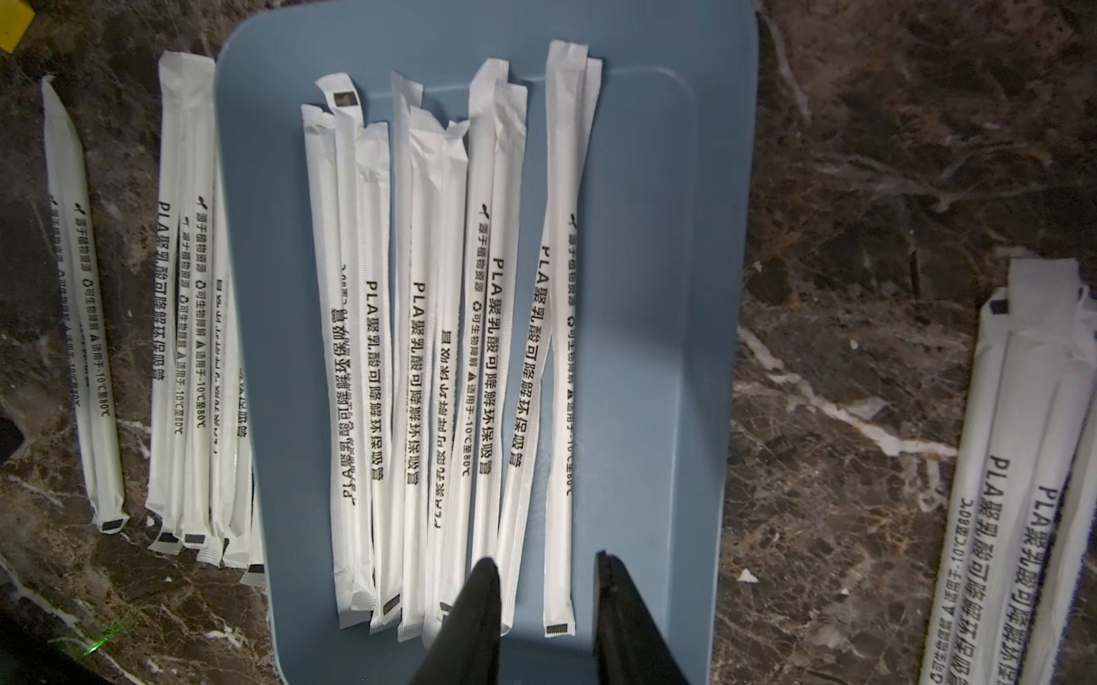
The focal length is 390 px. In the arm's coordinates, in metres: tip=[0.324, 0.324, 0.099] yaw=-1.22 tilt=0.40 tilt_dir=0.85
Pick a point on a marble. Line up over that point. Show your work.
Marble: pixel (927, 169)
Where the gripper would land: (580, 453)
Offset right in the image ≈ 0.122 m
Offset up in the image ≈ 0.109 m
Image right, in the arm's axes = (cos(yaw), sin(yaw)) = (cos(-1.22), sin(-1.22)) = (0.344, -0.939)
Image up, in the arm's axes = (-sin(yaw), cos(yaw)) = (0.939, 0.344)
Move = offset right × image right + offset up × image up = 0.122 × (0.344, -0.939) + 0.109 × (0.939, 0.344) = (0.144, -0.077) m
New position = tip + move = (0.324, 0.324) + (0.144, -0.077) = (0.468, 0.247) m
Distance to move = √(0.144² + (-0.077)²) = 0.163 m
Lined up before moving (within 0.02 m)? 0.163 ≥ 0.02, so no
